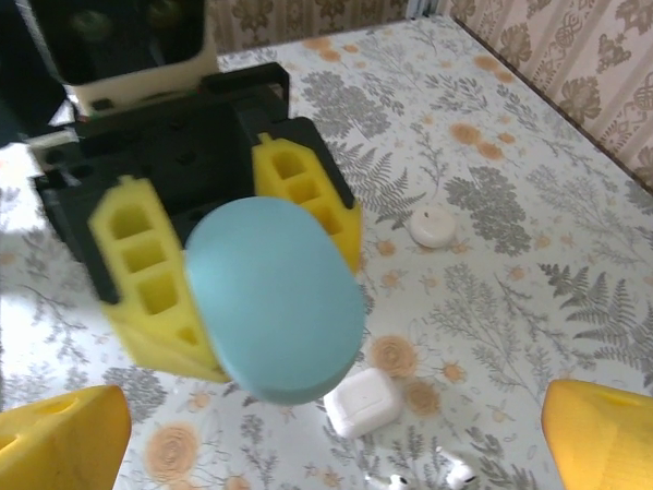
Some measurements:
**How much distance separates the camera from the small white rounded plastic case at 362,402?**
Approx. 33.4 centimetres.

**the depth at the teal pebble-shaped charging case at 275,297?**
Approx. 10.7 centimetres.

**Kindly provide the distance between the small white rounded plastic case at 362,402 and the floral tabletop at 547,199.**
Approx. 33.6 centimetres.

